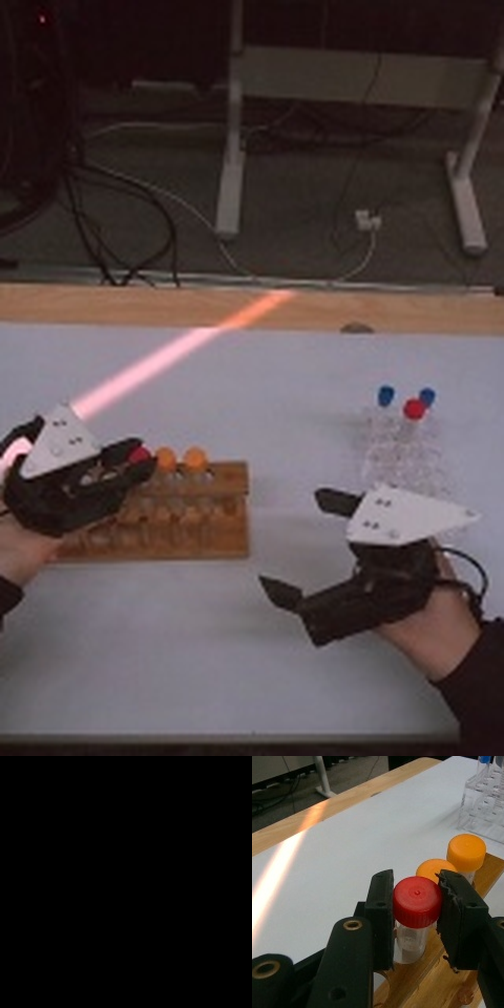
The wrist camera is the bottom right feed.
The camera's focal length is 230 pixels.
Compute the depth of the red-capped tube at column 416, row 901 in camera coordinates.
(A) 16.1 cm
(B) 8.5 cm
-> B
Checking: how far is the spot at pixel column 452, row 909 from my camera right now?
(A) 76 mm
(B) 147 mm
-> A
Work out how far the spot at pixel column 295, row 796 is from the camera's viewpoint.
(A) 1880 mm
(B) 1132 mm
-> A
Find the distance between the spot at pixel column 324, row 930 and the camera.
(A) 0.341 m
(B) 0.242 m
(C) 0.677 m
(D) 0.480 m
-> B
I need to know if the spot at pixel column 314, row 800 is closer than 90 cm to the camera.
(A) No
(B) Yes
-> A
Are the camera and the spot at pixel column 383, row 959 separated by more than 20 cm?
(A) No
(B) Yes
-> A
